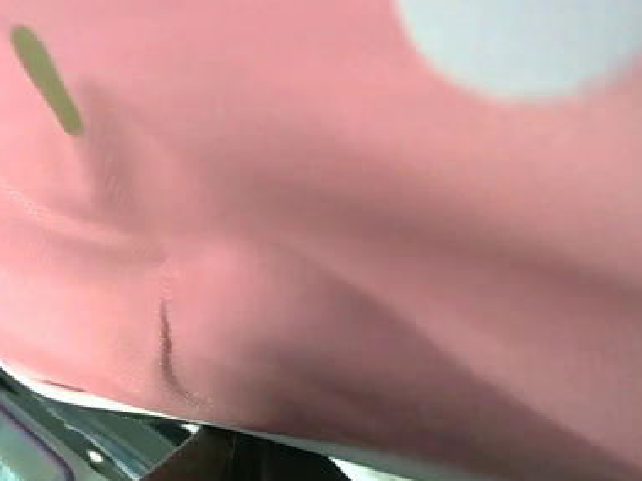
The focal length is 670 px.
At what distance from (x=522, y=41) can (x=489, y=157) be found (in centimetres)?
1.2

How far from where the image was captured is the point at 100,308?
12.6 cm

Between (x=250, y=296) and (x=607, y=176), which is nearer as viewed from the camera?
(x=607, y=176)

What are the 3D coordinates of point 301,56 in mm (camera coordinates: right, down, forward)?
(-2, -22, 81)

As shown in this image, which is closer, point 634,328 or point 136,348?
point 634,328

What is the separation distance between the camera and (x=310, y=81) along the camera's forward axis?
81 millimetres

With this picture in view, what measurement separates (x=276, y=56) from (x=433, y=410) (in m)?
0.05

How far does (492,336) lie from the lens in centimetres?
8.4

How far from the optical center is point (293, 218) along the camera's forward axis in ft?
0.31

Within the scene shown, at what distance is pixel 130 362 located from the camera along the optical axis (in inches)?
4.86

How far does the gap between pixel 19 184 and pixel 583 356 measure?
107 millimetres

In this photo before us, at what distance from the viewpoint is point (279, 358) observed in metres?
0.10

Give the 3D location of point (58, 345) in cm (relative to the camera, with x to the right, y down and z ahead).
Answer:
(-5.5, 2.2, 13.6)

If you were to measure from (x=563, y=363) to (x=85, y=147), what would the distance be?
0.08m

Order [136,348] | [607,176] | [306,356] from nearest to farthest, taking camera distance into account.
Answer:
[607,176], [306,356], [136,348]

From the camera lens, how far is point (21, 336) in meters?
0.14

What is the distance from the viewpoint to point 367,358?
0.10 m

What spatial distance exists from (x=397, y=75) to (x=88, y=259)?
7.6cm

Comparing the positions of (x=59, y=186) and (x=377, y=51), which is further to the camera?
(x=59, y=186)

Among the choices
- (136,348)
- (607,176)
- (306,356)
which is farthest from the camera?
(136,348)

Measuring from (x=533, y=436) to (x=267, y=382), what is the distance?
41 millimetres

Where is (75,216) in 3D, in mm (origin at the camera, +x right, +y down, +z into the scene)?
(-46, -4, 123)

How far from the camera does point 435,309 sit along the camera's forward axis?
87 millimetres
